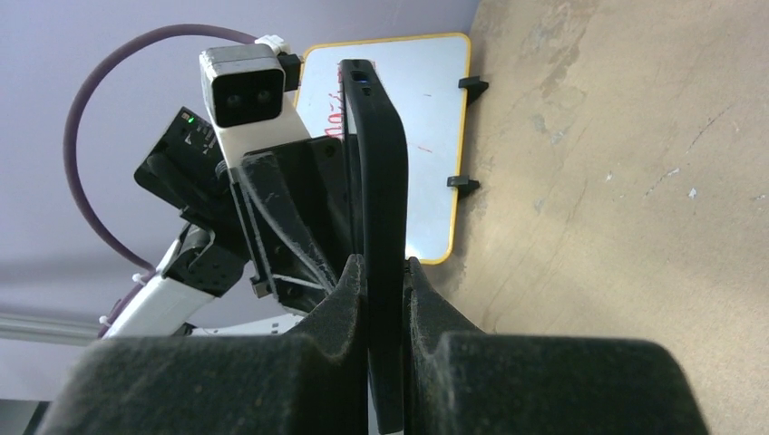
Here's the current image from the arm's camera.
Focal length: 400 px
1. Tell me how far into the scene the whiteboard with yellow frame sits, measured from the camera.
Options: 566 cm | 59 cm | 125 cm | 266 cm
59 cm
